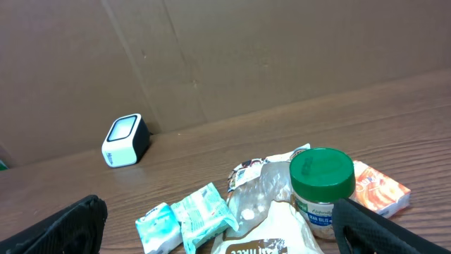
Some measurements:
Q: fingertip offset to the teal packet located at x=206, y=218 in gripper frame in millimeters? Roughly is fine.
Left by 24 mm; down by 164 mm; forward by 151 mm
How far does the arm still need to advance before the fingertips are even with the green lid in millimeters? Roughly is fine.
132 mm
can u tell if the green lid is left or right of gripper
Right
